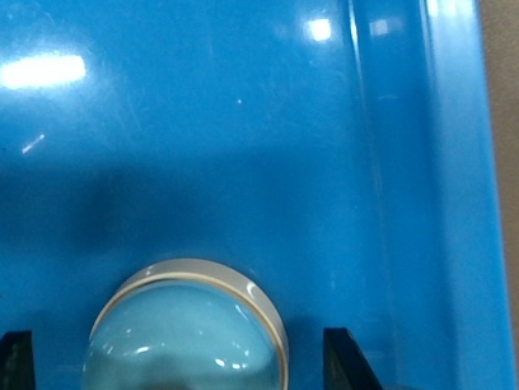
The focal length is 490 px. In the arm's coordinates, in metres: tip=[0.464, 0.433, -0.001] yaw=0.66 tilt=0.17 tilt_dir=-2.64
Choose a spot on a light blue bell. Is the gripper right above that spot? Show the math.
Light blue bell: pixel (186, 366)
Where the gripper would land: (177, 338)
Error right in the image ≈ 0.009 m
Error up in the image ≈ 0.005 m (as if seen from straight overhead; perspective puts the point's pixel below the landing spot)
Image right, in the arm's axes = (cos(yaw), sin(yaw)) = (cos(0.66), sin(0.66)) = (0.790, 0.613)
Image up, in the arm's axes = (-sin(yaw), cos(yaw)) = (-0.613, 0.790)
Move = error right × image right + error up × image up = 0.009 × (0.790, 0.613) + 0.005 × (-0.613, 0.790) = (0.004, 0.009) m
New position = tip + move = (0.464, 0.433) + (0.004, 0.009) = (0.468, 0.442) m
Length of the move = √(0.004² + 0.009²) = 0.010 m
Lined up (within 0.02 m)? 0.010 < 0.02, so yes
